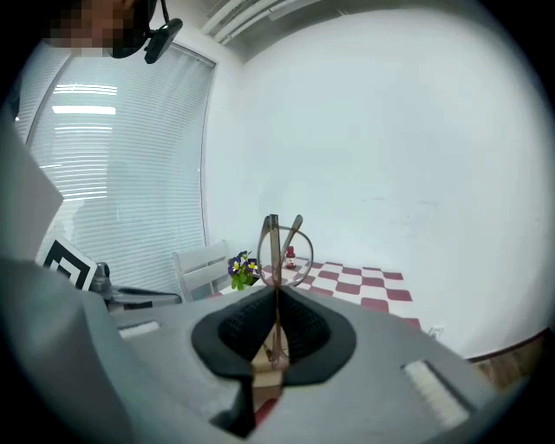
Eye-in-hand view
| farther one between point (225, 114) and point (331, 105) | Point (225, 114) |
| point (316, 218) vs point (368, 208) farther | Point (316, 218) |
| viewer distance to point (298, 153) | 25.9 inches |
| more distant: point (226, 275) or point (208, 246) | Point (226, 275) |
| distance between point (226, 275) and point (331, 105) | 49.1 inches |
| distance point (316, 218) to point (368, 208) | 10.1 inches |
